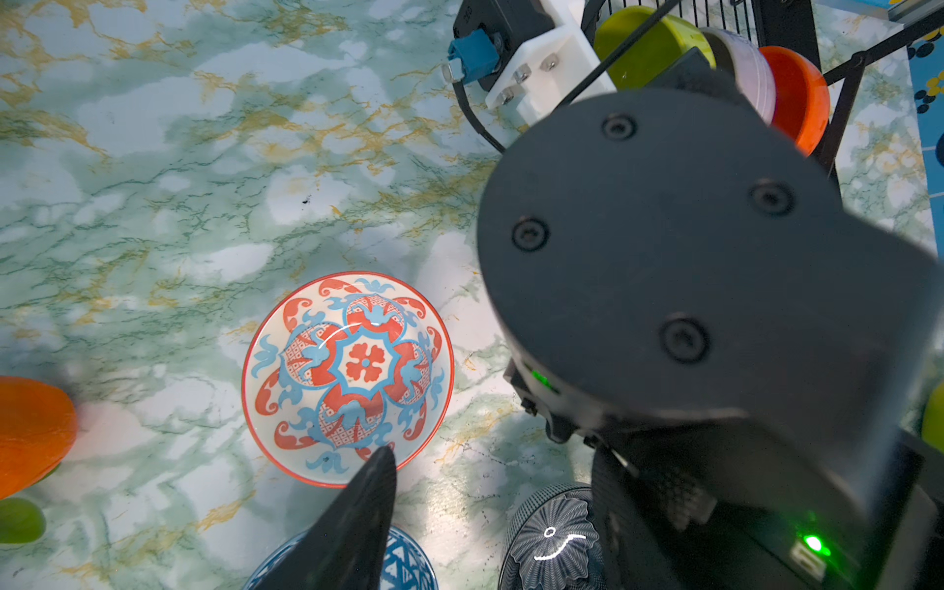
To center the plain orange round plastic bowl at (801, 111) on the tool axis, the gripper moves 0.236 metres to the right and 0.081 metres up.
Ignoring sideways offset, the plain orange round plastic bowl is ahead of the fingertips along the tool axis by 0.211 metres.
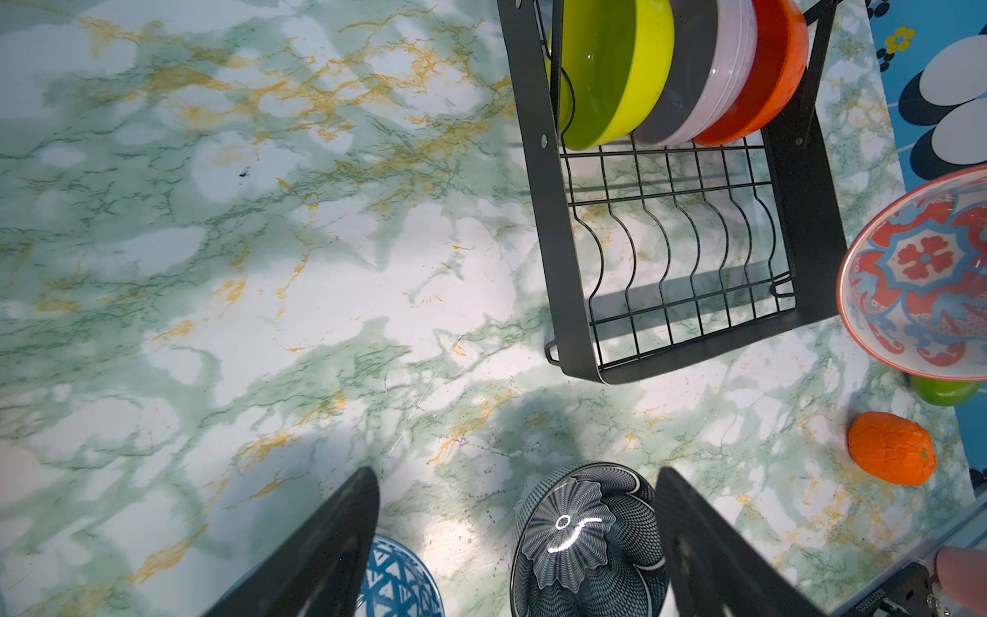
To center the plain orange round plastic bowl at (783, 33) on the tool axis, the gripper moves 0.196 metres to the right and 0.131 metres up.
Ignoring sideways offset, the plain orange round plastic bowl at (783, 33) is ahead of the fingertips along the tool axis by 0.236 metres.
